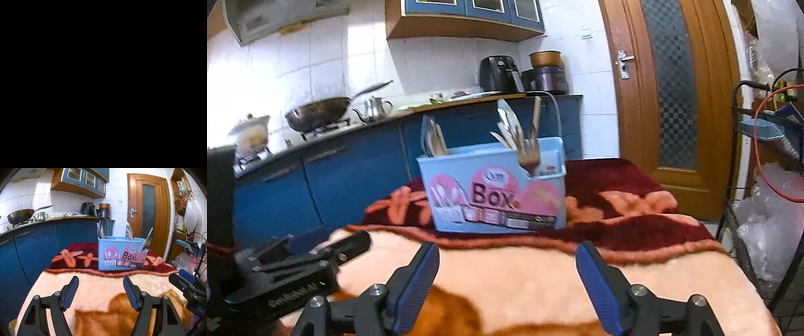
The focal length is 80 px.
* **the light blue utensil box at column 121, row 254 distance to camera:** 10.1 inches
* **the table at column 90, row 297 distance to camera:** 6.7 inches
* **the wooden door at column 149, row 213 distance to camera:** 43.4 inches
